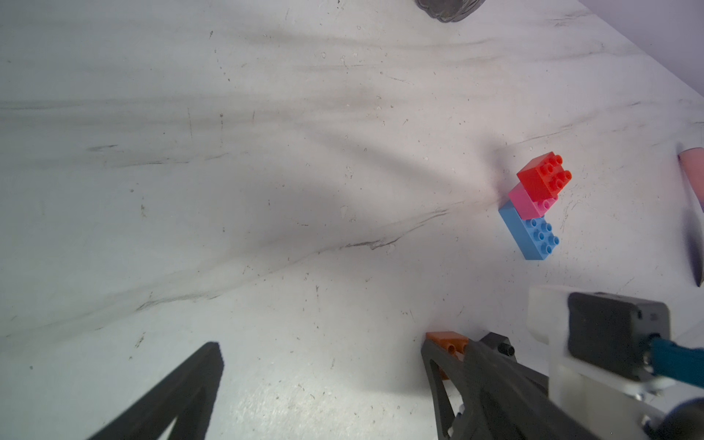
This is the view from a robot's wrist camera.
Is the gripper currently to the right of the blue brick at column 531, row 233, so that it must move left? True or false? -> false
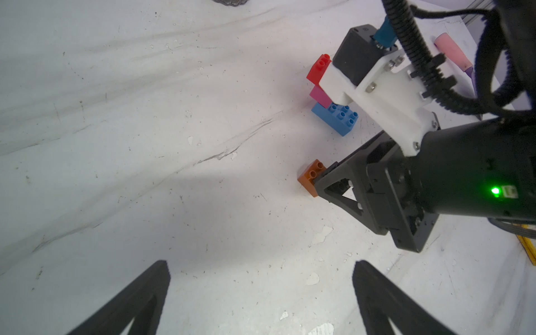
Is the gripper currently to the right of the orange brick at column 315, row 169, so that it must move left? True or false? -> false
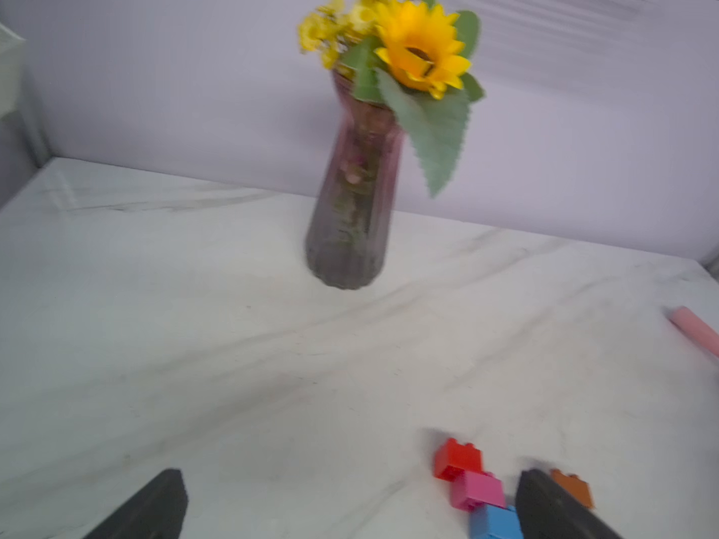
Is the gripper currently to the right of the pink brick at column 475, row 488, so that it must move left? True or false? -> false
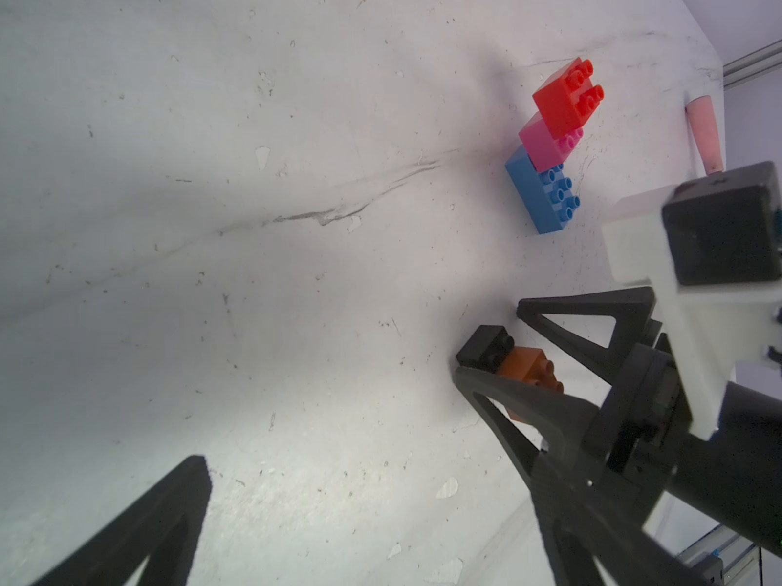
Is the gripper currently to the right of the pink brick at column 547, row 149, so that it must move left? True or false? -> false
